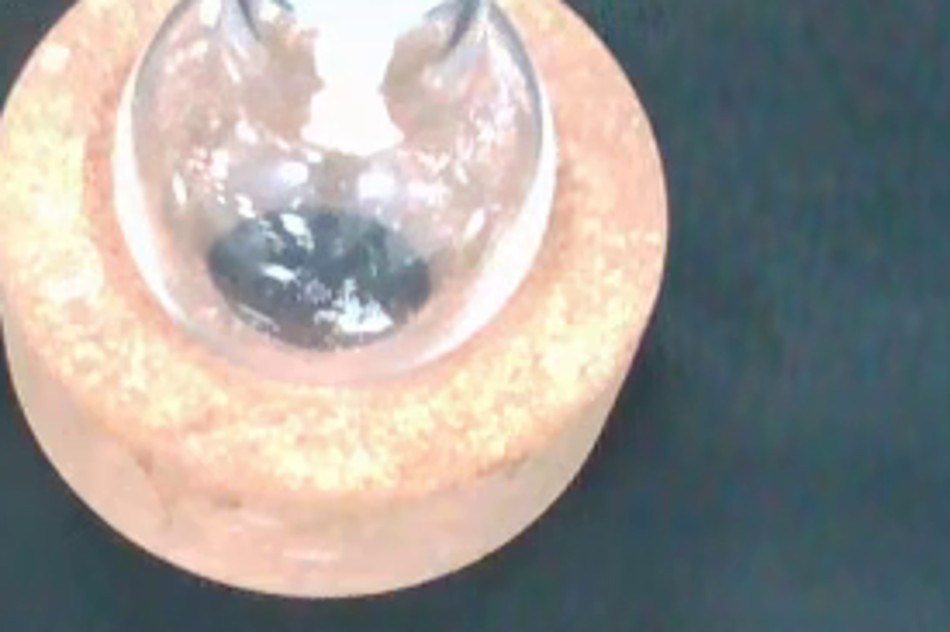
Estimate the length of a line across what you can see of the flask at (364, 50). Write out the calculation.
Physical size: about 4.0 cm
Opposite edges: (150, 50), (523, 50)
Size in the image = 523 - 150 = 373 px
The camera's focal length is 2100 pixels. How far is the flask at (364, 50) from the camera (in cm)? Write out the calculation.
Depth = focal length * physical size / size in the image = 2100 * 4.0 / 373 = 22.5 cm
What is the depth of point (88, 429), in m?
0.234
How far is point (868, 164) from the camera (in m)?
0.278
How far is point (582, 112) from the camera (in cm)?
24.4
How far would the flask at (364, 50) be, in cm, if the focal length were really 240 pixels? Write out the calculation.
Depth = focal length * physical size / size in the image = 240 * 4.0 / 373 = 2.6 cm
